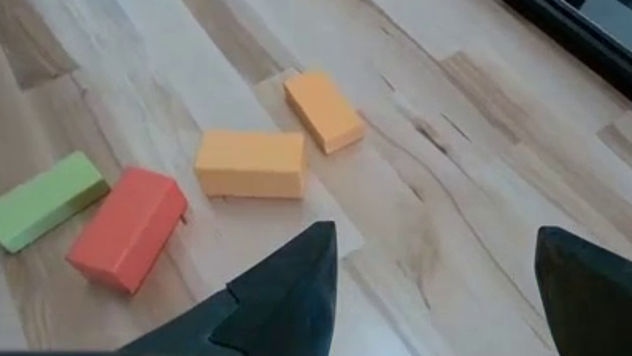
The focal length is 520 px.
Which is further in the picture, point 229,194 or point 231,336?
point 229,194

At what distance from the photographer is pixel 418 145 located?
0.342 metres

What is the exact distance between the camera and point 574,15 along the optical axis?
1.240 ft

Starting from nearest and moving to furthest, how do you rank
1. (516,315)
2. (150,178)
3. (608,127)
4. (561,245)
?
(561,245), (516,315), (150,178), (608,127)

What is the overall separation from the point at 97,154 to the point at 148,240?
0.301 feet

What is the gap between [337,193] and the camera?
326 millimetres

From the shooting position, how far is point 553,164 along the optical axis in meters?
0.326

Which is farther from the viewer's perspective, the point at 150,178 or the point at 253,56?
the point at 253,56

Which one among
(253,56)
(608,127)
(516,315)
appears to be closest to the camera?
(516,315)

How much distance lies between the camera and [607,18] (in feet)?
5.751

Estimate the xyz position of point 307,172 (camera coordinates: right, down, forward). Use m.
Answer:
(-0.004, -0.004, 0.334)

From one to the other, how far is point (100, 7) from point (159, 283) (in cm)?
25.4

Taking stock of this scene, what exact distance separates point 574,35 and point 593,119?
75mm

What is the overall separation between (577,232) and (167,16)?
347mm

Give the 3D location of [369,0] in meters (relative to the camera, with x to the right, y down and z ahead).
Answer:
(0.045, -0.149, 0.428)

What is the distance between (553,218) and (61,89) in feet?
1.137

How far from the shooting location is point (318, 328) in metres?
0.089

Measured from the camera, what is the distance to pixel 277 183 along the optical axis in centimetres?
31.2

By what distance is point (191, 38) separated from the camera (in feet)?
1.354

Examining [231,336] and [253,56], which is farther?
[253,56]

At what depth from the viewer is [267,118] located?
36.3 centimetres

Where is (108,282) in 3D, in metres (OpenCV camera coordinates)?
(-0.107, 0.054, 0.291)

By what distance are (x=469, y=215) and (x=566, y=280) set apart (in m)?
0.228
